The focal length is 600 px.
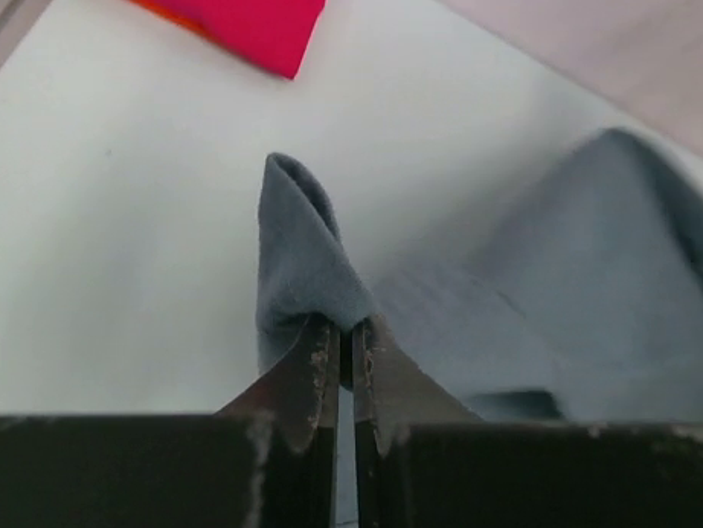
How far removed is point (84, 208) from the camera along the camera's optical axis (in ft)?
1.532

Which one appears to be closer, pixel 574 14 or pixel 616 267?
pixel 616 267

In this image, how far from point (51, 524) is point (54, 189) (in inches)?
19.31

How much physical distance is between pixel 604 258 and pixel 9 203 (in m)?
0.494

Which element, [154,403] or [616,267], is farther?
[616,267]

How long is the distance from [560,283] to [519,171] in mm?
217

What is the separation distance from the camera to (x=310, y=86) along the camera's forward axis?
0.591 metres

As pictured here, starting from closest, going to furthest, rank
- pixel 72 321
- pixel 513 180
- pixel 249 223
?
pixel 72 321 < pixel 249 223 < pixel 513 180

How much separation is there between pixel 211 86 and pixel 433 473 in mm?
561

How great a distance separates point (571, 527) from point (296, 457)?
2.0cm

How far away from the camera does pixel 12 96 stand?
472mm

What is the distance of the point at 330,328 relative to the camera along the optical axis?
121 millimetres

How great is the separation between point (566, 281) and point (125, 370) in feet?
1.172

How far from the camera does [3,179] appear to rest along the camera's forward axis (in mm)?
450

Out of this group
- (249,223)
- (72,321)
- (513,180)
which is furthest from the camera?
(513,180)

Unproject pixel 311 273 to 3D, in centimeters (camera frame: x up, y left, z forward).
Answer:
(-0.2, 0.9, 13.3)

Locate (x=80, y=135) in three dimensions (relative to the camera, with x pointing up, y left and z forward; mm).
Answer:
(108, 227, 484)

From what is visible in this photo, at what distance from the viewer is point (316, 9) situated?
1.940 ft

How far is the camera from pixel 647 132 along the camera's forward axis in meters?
0.789

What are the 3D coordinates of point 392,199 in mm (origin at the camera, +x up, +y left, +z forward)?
(66, -39, 586)

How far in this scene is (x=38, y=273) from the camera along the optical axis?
0.440 meters

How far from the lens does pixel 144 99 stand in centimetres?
51.5
